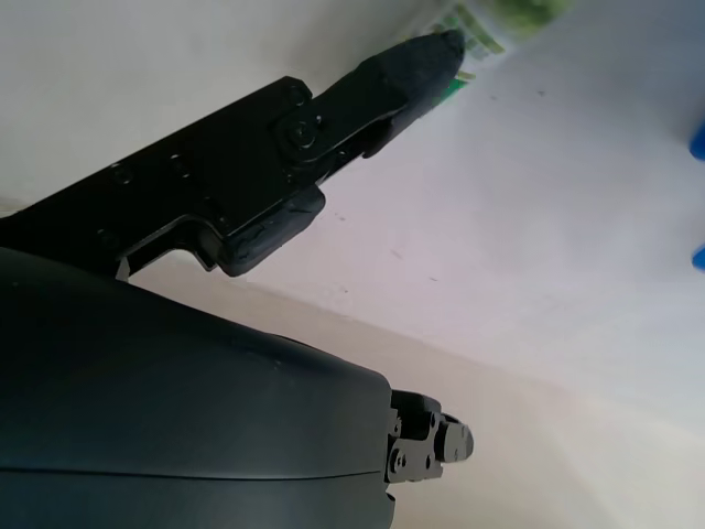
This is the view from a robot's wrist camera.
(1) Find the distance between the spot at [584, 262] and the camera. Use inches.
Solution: Around 13 inches.
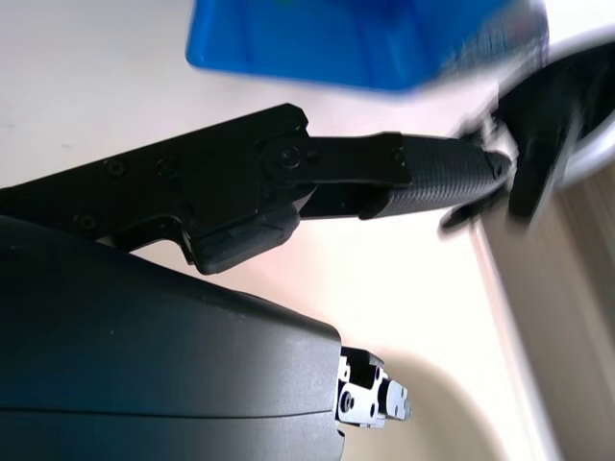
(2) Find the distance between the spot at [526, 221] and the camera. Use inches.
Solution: Around 11 inches.
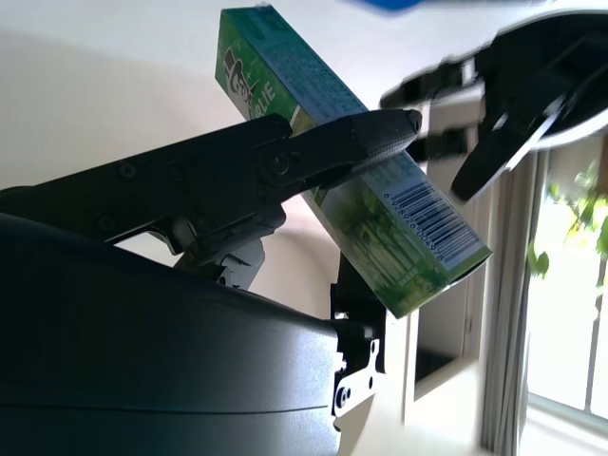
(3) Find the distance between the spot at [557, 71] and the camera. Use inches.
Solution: Around 9 inches.
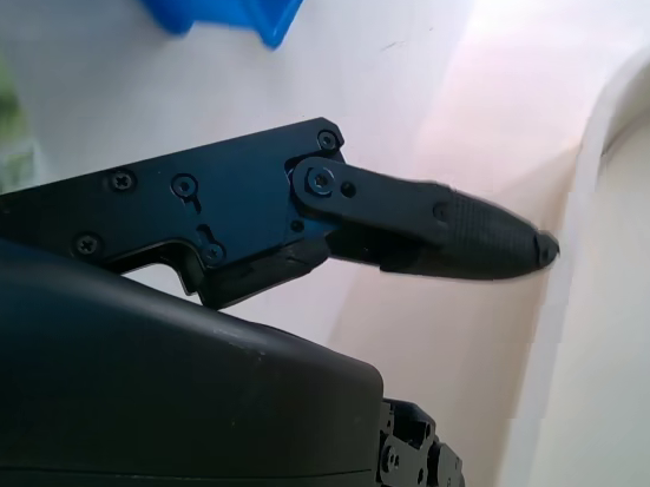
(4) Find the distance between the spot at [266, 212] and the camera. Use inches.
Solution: Around 3 inches.
